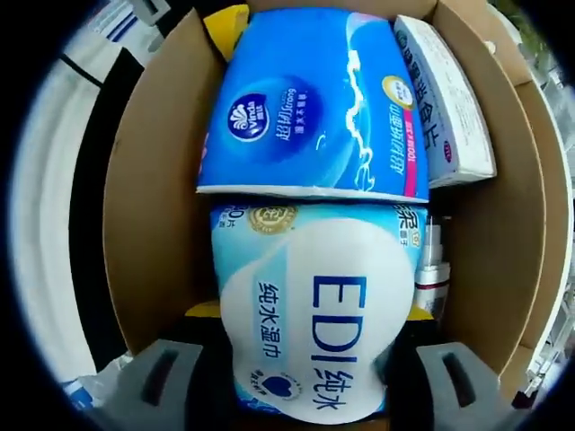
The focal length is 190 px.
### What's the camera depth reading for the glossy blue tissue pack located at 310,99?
5.9 cm

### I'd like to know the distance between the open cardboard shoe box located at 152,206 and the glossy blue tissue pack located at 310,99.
7.3 cm

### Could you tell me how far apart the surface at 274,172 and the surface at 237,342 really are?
7.1 cm

